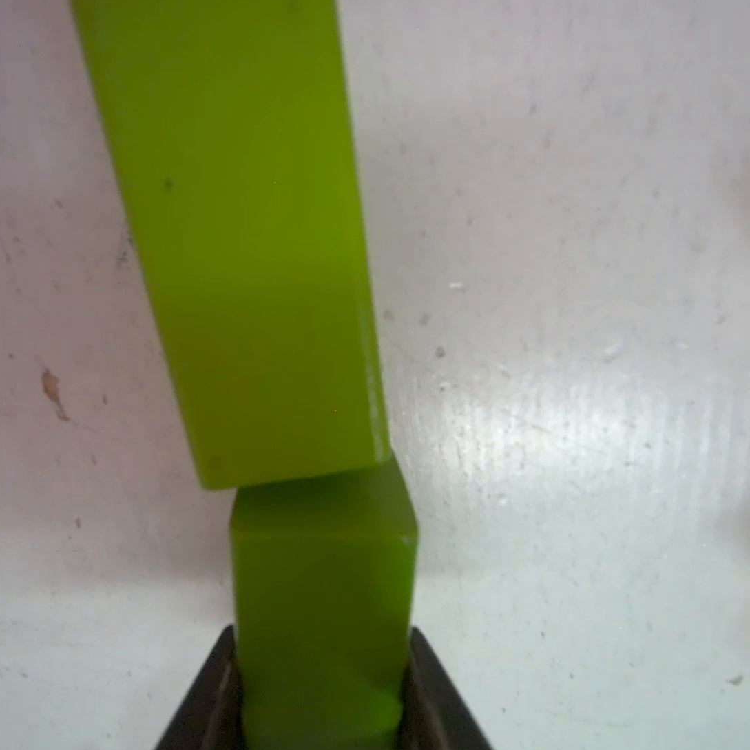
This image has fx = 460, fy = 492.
<question>How much space is there between your fingertips and the green block at pixel column 322, row 559?</question>
<answer>approximately 1.4 inches</answer>
